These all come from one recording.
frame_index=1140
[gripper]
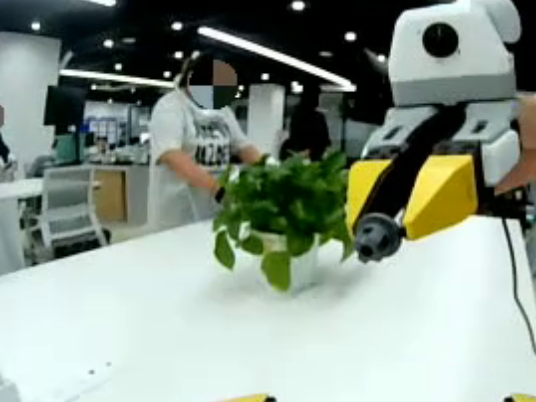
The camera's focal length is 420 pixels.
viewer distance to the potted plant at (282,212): 0.84 meters
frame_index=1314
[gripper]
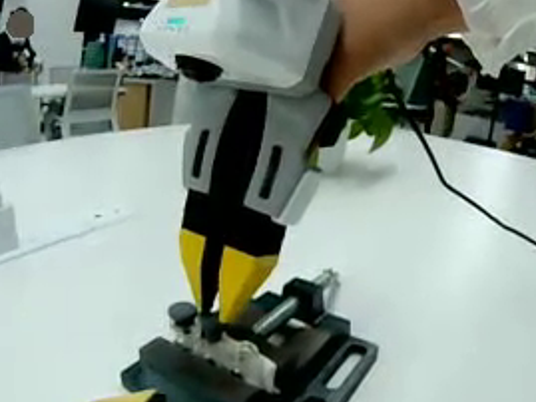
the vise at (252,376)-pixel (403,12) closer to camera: pixel (403,12)
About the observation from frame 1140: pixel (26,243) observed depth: 3.11 meters
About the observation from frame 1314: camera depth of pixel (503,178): 1.06 meters
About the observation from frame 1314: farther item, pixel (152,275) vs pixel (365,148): pixel (365,148)
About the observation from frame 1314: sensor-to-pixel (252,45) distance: 0.15 meters
